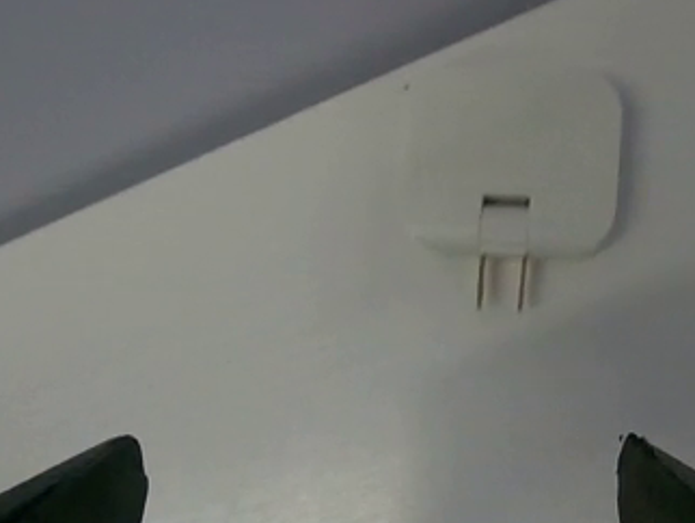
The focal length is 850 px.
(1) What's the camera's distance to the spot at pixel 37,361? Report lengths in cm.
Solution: 30.3 centimetres
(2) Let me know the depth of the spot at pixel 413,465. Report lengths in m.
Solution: 0.263 metres
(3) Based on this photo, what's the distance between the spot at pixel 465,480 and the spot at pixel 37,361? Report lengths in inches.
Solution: 6.1 inches
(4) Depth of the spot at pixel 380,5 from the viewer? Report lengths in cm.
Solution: 25.5 centimetres
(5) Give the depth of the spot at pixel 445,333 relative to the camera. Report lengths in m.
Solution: 0.267 metres
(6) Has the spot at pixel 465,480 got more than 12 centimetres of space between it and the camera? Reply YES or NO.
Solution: YES
